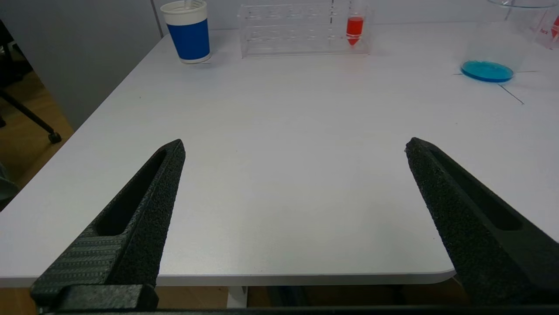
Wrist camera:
Of the surface at (x=234, y=225) and the surface at (x=386, y=23), is the latter farther from the camera? Yes or no?
=> Yes.
Of the surface at (x=221, y=191) and the surface at (x=441, y=62), is the latter farther from the camera? Yes or no?
=> Yes.
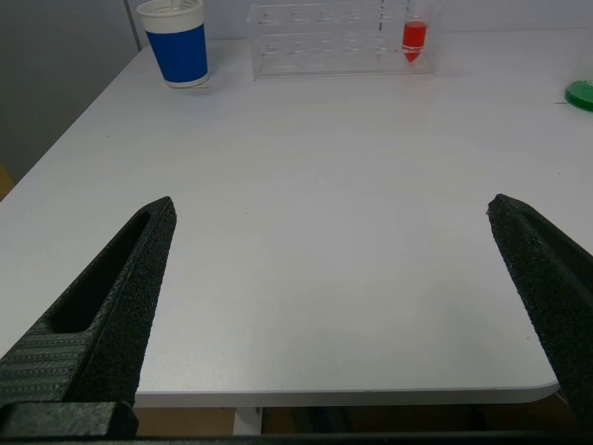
Of the surface at (x=392, y=330) and the surface at (x=314, y=73), is the latter farther from the camera? Yes or no?
=> Yes.
Of the surface at (x=291, y=179) and the surface at (x=340, y=269), is the latter farther from the camera? Yes or no?
=> No.
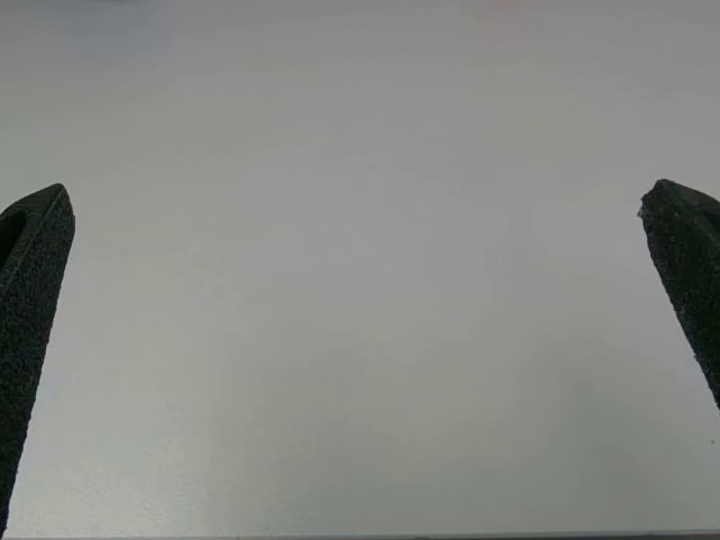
Of the surface at (x=618, y=284) and the surface at (x=573, y=491), is the latter farther from the camera? Yes or no?
=> No.
Of the surface at (x=588, y=191) and the surface at (x=94, y=477), is the latter farther from the camera? Yes or no?
=> No.
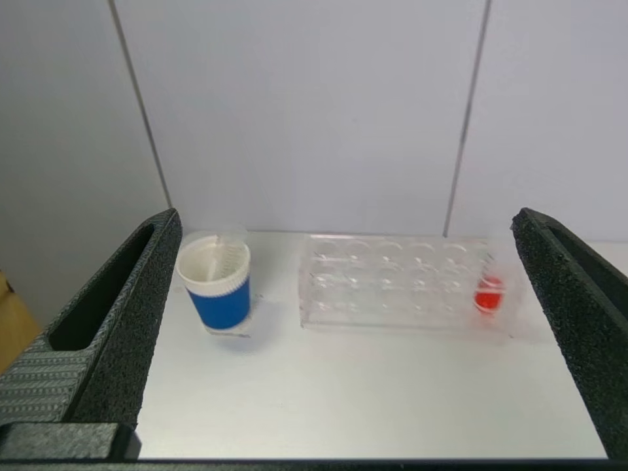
Of the surface at (x=169, y=63) and the surface at (x=209, y=445), is the latter farther from the camera? Yes or no?
=> No.
Of the surface at (x=96, y=182) and the surface at (x=428, y=275), is the latter farther from the camera? Yes or no?
=> No.
